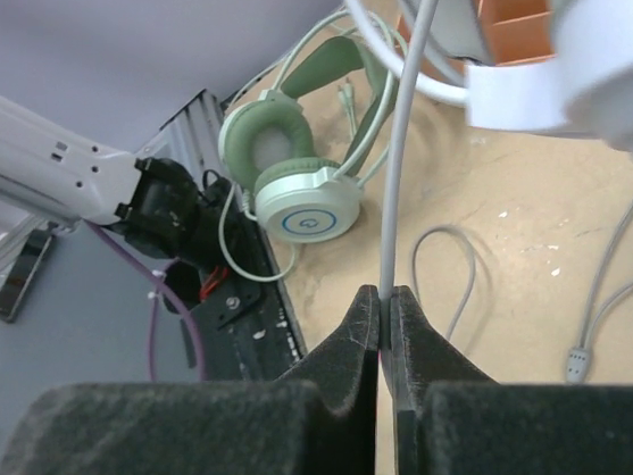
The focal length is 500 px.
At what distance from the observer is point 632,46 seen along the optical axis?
8.3 centimetres

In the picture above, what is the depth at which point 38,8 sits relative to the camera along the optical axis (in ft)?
2.115

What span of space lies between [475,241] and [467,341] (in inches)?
3.51

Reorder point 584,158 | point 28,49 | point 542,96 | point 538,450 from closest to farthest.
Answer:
point 538,450 → point 542,96 → point 584,158 → point 28,49

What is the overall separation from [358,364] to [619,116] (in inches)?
2.96

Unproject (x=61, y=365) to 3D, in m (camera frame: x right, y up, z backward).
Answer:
(-0.335, -0.171, -0.710)

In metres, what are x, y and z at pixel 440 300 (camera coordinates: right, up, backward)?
(0.109, -0.055, -0.420)

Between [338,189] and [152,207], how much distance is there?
176 millimetres

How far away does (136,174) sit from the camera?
476 mm

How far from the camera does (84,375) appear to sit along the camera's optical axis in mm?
671

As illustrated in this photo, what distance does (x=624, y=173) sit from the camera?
36.4 cm

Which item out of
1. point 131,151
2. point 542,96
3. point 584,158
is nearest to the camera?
point 542,96

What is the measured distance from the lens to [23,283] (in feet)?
2.772

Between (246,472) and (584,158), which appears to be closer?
(246,472)

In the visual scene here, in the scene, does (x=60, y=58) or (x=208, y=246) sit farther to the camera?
(x=60, y=58)

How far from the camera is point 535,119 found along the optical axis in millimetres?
131

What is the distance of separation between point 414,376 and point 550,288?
1.097 feet

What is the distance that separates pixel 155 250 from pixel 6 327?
47.4cm

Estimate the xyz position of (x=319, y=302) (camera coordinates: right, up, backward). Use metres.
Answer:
(0.005, -0.065, -0.499)

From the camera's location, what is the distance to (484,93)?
14.0cm

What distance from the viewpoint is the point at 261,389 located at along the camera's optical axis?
0.035 metres

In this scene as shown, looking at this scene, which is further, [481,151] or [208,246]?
[208,246]
